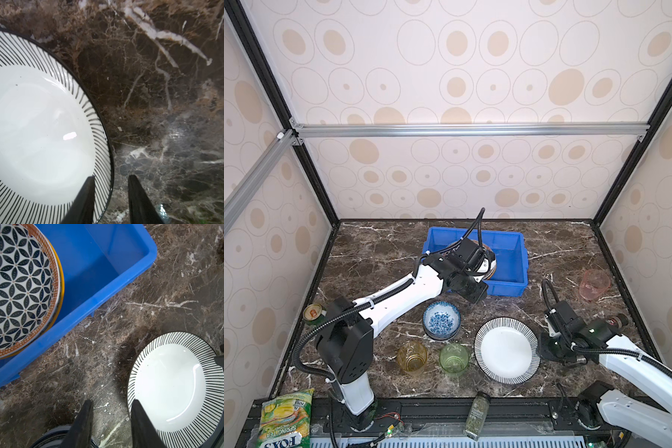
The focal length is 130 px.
The arm's lateral step to align the jaws with the striped plate seen at (176, 388) is 134 mm to the right.
From the lens, the blue bin seen at (98, 272) is about 240 mm away.
The horizontal offset in the image from the tool tip to the yellow-edged plate seen at (62, 282) is 72 mm to the left.
Measured along the approach axis, the fingertips are short of the striped plate seen at (176, 388) by 120 mm.
I need to move sideways to line up with the blue bin seen at (98, 272), and the move is 21 mm to the left.
Moving straight along its axis, the tool tip reaches the level of the yellow-edged plate seen at (62, 282) after 142 mm.
